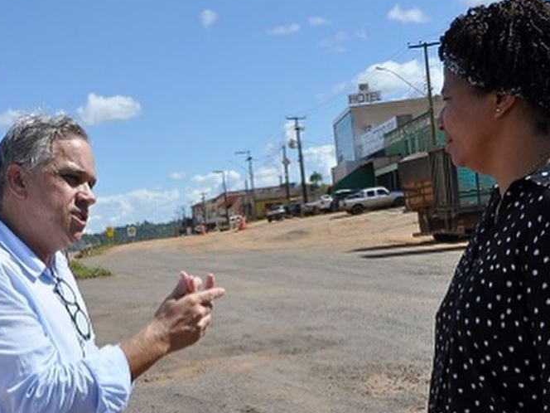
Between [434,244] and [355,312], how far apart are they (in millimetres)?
15233

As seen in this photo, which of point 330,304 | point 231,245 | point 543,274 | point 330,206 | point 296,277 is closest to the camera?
point 543,274

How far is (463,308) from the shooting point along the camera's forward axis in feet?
6.15

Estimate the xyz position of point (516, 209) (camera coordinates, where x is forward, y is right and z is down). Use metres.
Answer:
(1.82, 0.55, 0.01)

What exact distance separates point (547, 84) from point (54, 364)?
4.90 feet

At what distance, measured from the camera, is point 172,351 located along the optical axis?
2529 millimetres

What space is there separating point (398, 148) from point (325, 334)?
55626 millimetres

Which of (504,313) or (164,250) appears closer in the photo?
(504,313)

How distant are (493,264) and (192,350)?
894cm

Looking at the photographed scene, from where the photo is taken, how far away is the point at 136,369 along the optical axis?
2.44m

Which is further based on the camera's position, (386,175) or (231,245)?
(386,175)

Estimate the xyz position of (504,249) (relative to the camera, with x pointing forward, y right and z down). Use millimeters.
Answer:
(1793, 511, 95)

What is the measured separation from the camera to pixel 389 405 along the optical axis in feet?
22.9

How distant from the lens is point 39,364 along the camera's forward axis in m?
2.23

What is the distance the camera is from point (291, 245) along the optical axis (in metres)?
38.7

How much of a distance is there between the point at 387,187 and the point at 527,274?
6902 centimetres

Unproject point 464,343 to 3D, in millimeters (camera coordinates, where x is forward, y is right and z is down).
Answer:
(1864, 438, 318)

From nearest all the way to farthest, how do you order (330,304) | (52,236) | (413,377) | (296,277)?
(52,236) < (413,377) < (330,304) < (296,277)

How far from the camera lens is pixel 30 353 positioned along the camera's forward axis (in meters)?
2.23

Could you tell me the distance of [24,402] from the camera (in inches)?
86.5

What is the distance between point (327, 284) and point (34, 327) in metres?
14.8

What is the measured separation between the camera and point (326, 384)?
26.1 feet
